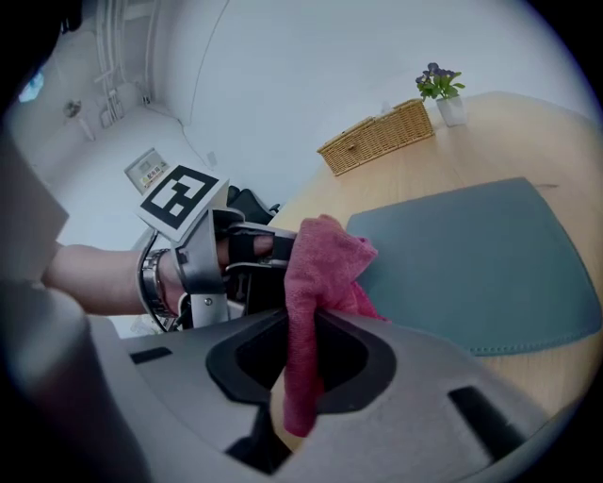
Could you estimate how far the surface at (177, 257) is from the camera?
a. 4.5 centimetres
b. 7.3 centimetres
b.
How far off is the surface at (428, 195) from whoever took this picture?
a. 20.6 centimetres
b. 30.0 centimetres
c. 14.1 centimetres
c.
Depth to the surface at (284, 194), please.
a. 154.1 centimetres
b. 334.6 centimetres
a.
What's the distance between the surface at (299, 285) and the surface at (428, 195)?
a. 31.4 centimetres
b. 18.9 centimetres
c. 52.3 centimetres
b.
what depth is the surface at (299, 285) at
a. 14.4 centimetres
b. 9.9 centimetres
b.
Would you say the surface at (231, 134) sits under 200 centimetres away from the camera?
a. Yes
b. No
a.
